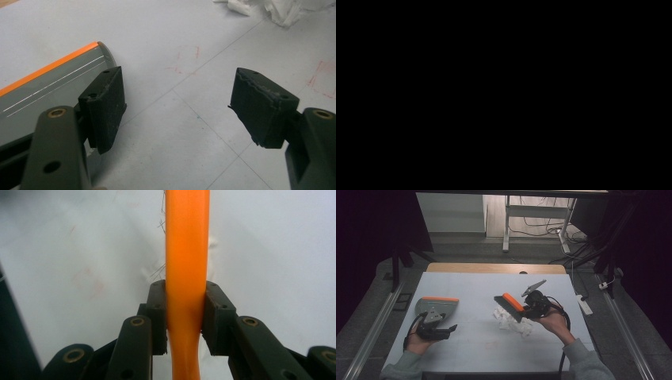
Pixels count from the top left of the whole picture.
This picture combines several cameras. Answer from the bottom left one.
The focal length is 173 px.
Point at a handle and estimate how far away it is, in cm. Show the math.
Location: (186, 269)
Edges: (165, 285), (205, 285)
Span in pixels = 205 - 165 = 40 px
Actual span ≈ 2.1 cm
Distance from the camera = focal length · actual span / span in pixels = 173 · 2.1 / 40 = 9.1 cm
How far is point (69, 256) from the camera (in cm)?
25.5
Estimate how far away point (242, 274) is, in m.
0.234
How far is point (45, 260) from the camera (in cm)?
25.6
